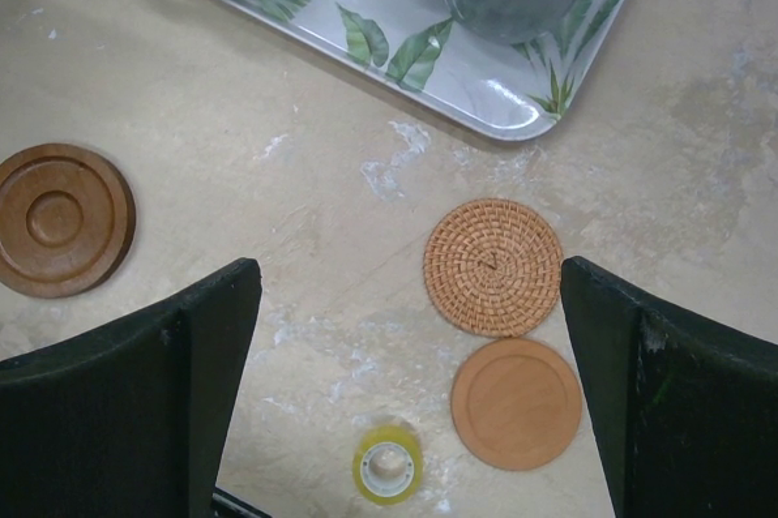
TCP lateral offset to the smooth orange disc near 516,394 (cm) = right: 7
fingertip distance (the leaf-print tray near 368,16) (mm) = 278
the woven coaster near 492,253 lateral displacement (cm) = right: 6
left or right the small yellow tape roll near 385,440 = left
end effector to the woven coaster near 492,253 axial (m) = 0.12
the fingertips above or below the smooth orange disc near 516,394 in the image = above
